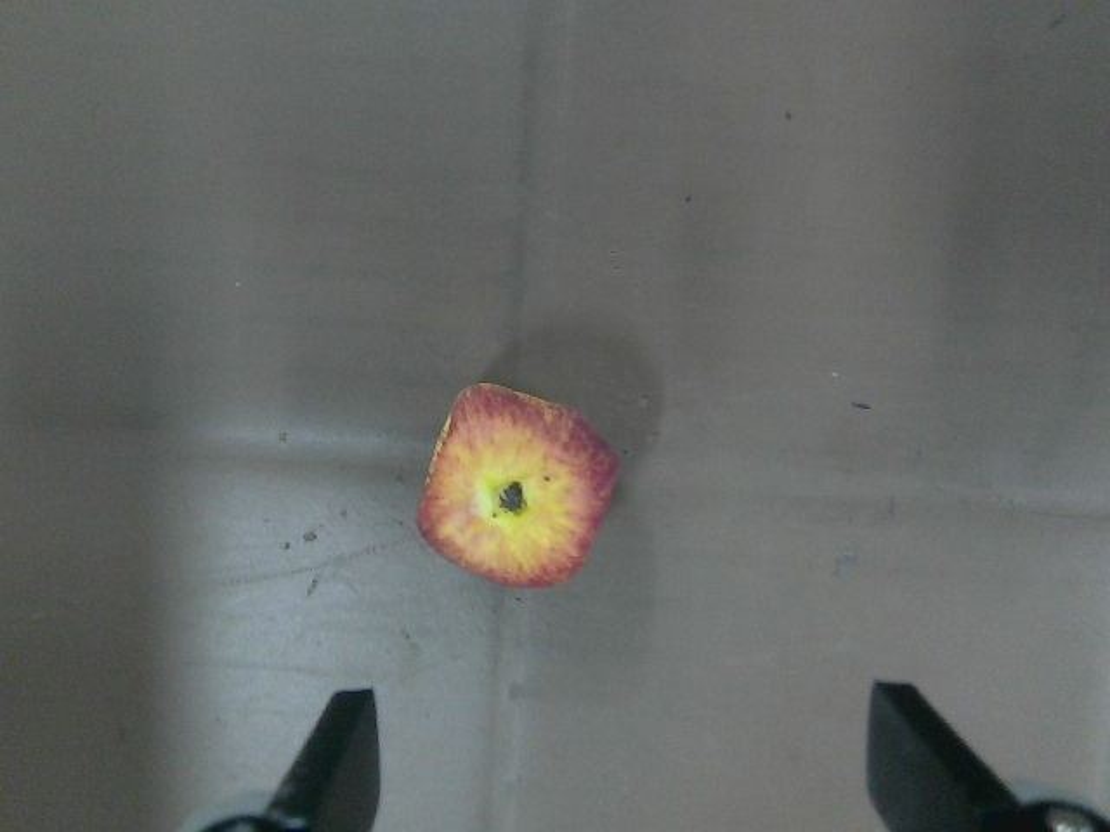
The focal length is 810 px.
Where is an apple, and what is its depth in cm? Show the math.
Pixel: (522, 475)
Opposite edges: (487, 577), (546, 401)
Span in pixels = √((546 - 487)² + (577 - 401)²) = 186 px
Physical span ≈ 5.9 cm
Depth = focal length · physical span / span in pixels = 810 · 5.9 / 186 = 25.7 cm
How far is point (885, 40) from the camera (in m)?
0.296
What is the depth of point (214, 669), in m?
0.316
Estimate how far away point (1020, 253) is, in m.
0.302
